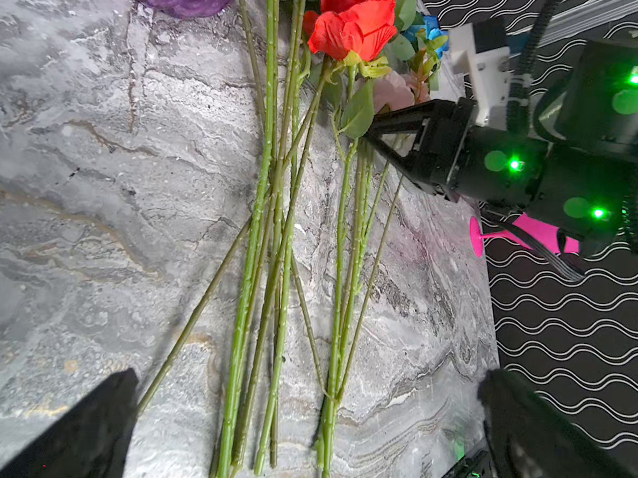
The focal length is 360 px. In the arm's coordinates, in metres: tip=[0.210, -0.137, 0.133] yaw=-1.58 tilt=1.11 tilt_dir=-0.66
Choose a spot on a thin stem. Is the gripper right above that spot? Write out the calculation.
Thin stem: at (236, 242)
Where the gripper would land: (99, 367)
Gap right in the picture ≈ 0.063 m
Gap up in the picture ≈ 0.064 m
Picture right, in the arm's axes = (cos(yaw), sin(yaw)) = (cos(-1.58), sin(-1.58)) = (-0.009, -1.000)
Picture up, in the arm's axes = (-sin(yaw), cos(yaw)) = (1.000, -0.009)
Move = gap right × picture right + gap up × picture up = 0.063 × (-0.009, -1.000) + 0.064 × (1.000, -0.009) = (0.063, -0.064) m
Goal = tip + move = (0.210, -0.137) + (0.063, -0.064) = (0.273, -0.201) m
Length of the move = √(0.063² + (-0.064)²) = 0.090 m
Lined up (within 0.02 m)? 0.090 ≥ 0.02, so no
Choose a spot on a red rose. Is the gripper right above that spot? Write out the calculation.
Red rose: at (355, 25)
Where the gripper would land: (99, 367)
Gap right in the picture ≈ 0.108 m
Gap up in the picture ≈ 0.216 m
Picture right, in the arm's axes = (cos(yaw), sin(yaw)) = (cos(-1.58), sin(-1.58)) = (-0.009, -1.000)
Picture up, in the arm's axes = (-sin(yaw), cos(yaw)) = (1.000, -0.009)
Move = gap right × picture right + gap up × picture up = 0.108 × (-0.009, -1.000) + 0.216 × (1.000, -0.009) = (0.215, -0.110) m
Goal = tip + move = (0.210, -0.137) + (0.215, -0.110) = (0.425, -0.247) m
Length of the move = √(0.215² + (-0.110)²) = 0.242 m
Lined up (within 0.02 m)? 0.242 ≥ 0.02, so no
